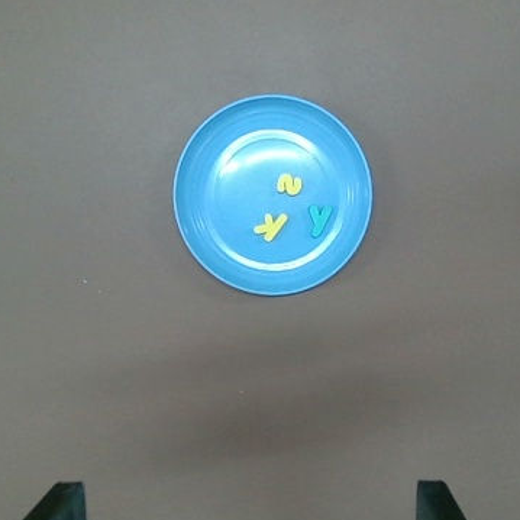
### Would the blue plate at 273,180 remain out ahead of the end effector after it moves 320 mm forward? (yes/no)
Yes

### How far above or below the gripper's pointing line does the blue plate at 273,180 sit in the in-hand camera, in mm?
129 mm up

